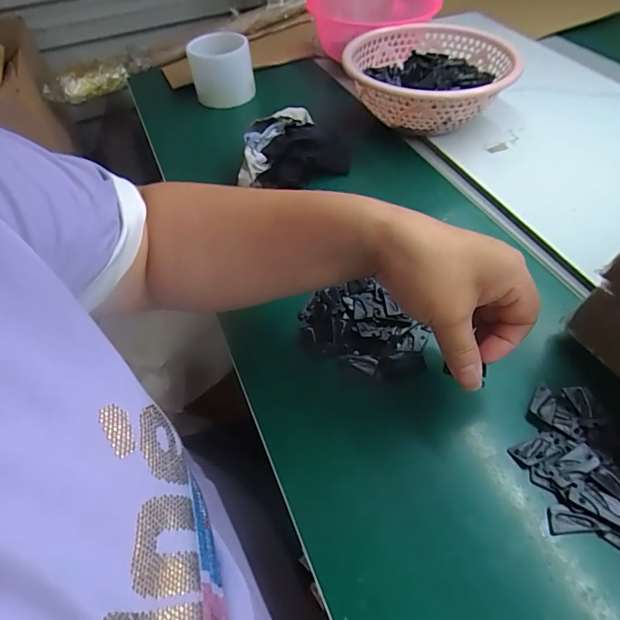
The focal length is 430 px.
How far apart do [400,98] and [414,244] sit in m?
0.280

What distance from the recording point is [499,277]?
25.5cm

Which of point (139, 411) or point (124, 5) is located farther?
point (124, 5)

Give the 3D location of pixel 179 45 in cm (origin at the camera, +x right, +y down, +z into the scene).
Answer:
(-22.0, -44.4, 71.8)

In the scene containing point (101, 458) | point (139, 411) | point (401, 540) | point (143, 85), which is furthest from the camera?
point (143, 85)

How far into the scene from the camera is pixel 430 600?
252 millimetres

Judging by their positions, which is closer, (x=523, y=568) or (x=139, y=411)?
(x=139, y=411)

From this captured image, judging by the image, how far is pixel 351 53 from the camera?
52.7cm

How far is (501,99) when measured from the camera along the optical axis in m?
0.544

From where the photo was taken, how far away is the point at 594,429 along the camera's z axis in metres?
0.299

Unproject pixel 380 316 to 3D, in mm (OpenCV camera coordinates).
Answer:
(60, 5, 365)

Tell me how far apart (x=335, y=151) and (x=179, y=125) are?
15.71 inches

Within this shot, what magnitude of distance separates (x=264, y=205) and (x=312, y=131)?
256 mm

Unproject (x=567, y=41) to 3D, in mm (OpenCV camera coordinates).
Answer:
(395, -412, 657)

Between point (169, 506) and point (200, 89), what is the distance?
581 mm

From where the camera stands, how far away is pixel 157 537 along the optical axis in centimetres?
19.6

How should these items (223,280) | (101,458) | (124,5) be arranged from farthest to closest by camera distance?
(124,5), (223,280), (101,458)

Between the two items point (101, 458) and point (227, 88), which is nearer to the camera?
point (101, 458)

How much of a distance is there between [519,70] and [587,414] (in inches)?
14.62

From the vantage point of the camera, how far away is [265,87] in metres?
0.679

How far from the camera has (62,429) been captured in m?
0.181

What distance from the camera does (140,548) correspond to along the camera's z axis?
0.188m

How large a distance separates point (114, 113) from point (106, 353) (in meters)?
0.918
